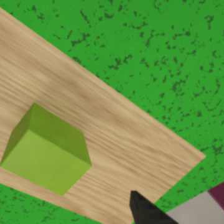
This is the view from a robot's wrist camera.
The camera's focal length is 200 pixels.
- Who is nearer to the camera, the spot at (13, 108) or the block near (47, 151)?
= block near (47, 151)
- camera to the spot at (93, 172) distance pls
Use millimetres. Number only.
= 311
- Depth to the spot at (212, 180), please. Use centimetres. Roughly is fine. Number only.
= 39
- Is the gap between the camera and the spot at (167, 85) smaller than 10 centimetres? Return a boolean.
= False
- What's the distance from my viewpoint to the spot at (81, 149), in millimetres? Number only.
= 229
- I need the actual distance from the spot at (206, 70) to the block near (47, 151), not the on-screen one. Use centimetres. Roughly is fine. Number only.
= 23
